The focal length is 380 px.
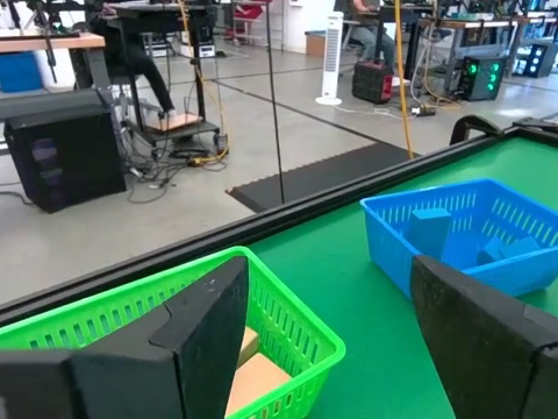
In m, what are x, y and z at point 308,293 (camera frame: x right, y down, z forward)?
(0.024, 0.069, 0.305)

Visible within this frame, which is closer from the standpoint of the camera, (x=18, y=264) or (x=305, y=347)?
(x=305, y=347)

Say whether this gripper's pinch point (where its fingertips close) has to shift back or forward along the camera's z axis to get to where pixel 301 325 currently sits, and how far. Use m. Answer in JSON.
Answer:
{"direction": "forward", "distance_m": 0.101}

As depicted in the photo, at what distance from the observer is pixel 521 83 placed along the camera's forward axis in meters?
4.76

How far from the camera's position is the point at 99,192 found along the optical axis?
2301 millimetres

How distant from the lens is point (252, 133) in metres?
3.31

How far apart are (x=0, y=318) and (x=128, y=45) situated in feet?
9.62

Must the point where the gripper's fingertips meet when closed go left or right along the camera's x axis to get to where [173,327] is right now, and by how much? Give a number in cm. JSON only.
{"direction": "left", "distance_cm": 3.3}

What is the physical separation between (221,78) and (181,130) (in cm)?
249.0

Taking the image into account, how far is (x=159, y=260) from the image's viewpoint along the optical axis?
319 millimetres

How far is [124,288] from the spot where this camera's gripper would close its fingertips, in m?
0.16

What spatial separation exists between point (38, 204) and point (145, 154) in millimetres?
879

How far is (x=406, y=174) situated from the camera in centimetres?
48.9

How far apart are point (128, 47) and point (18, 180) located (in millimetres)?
1189

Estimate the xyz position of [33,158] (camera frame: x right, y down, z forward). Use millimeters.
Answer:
(-1288, -265, 2013)

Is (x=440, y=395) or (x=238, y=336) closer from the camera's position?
(x=238, y=336)

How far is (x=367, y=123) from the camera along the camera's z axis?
11.409 ft

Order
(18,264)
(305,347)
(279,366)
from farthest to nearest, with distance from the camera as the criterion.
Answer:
1. (18,264)
2. (279,366)
3. (305,347)

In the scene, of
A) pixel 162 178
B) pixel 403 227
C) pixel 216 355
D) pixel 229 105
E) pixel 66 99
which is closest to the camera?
pixel 216 355

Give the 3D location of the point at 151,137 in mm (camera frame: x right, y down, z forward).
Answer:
(-956, -537, 2876)

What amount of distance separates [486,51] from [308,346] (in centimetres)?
486.9

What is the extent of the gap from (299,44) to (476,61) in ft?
11.48

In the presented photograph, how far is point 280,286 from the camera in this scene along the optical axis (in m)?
0.23

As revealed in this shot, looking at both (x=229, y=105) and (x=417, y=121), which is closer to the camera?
(x=417, y=121)

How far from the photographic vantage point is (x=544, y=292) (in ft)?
0.99

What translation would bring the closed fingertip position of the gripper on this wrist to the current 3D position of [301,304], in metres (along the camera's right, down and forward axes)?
(-0.002, 0.033, 0.103)

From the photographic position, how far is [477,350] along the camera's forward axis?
2.85 inches
